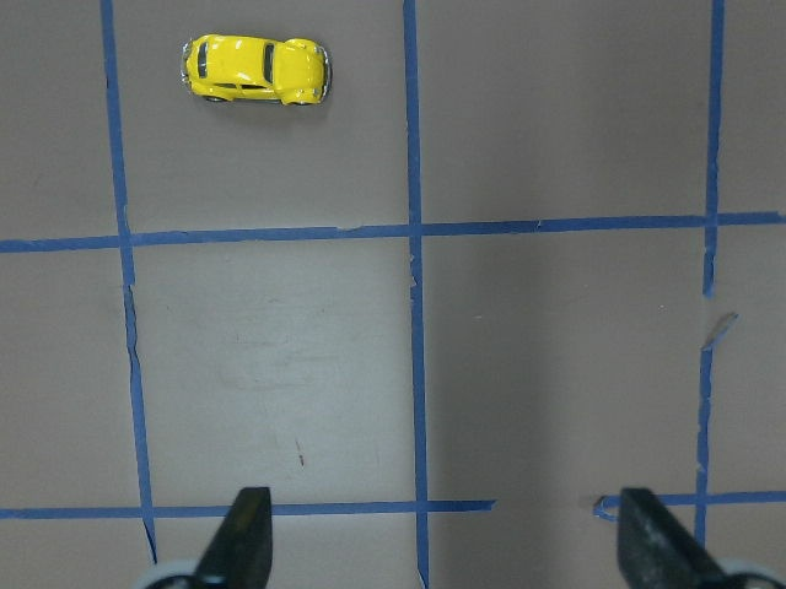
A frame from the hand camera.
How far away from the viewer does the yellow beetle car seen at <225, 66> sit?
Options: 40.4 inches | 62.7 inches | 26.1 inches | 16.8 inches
16.8 inches
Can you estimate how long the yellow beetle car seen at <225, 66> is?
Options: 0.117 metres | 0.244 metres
0.117 metres
